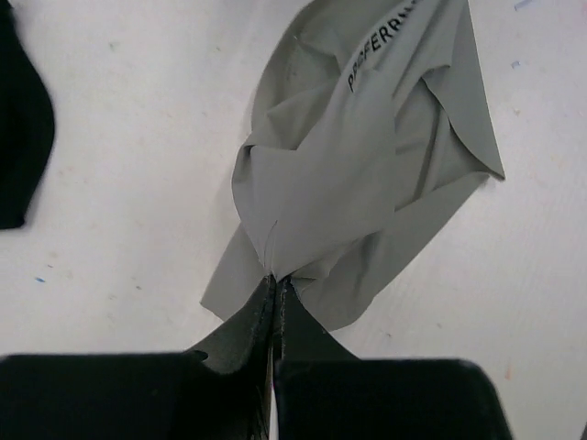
Input: Is the separation between the surface at (478, 300) and the camera under 5 inches? (yes/no)
Output: No.
Input: Estimate, in the real 3D scene, the distance from the surface at (330, 26) to the surface at (288, 63).
Output: 1.4 inches.
Input: Is the camera more than 4 inches away from the surface at (111, 101)? (yes/no)
Output: Yes.
Input: depth from camera for the surface at (102, 175)
Output: 9.0 inches.
Input: Estimate the camera's range to the surface at (432, 40).
Output: 8.4 inches.
